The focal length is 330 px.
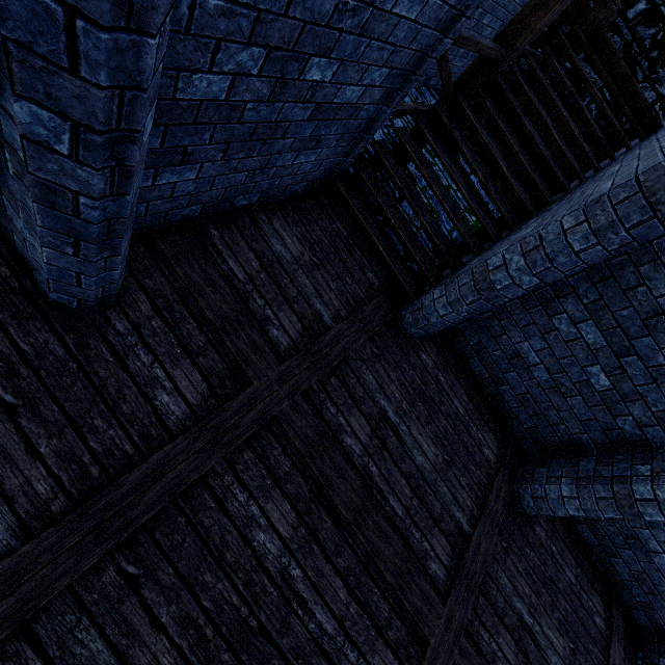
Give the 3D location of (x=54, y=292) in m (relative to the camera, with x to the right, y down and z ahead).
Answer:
(-1.88, -0.27, 2.25)

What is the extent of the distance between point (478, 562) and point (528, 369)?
2.49 meters

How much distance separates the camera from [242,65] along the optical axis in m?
2.03

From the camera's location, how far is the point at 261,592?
2.55 metres

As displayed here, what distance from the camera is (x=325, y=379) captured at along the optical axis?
3582 mm

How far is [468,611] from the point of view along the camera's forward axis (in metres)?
3.55

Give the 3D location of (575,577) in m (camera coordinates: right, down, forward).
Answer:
(3.57, 3.60, 4.89)

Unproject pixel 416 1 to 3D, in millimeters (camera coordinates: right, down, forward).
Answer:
(612, -2422, 2434)

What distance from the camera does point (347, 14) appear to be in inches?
85.0

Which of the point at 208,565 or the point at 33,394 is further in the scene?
the point at 208,565

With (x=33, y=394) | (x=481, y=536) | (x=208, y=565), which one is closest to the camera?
(x=33, y=394)

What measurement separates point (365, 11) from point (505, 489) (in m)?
5.41

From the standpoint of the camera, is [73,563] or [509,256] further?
[509,256]

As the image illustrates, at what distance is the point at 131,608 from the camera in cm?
212

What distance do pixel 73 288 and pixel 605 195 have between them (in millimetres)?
4161

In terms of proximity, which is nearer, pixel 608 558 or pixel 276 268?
pixel 276 268

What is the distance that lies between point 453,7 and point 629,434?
5003 mm

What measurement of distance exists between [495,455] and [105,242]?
17.1ft

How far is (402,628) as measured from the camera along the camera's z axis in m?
3.10

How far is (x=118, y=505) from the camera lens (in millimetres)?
2230

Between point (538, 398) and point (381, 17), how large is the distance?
184 inches

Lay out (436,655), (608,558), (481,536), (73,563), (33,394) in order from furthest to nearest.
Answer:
1. (608,558)
2. (481,536)
3. (436,655)
4. (33,394)
5. (73,563)

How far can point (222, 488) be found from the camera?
2650 millimetres
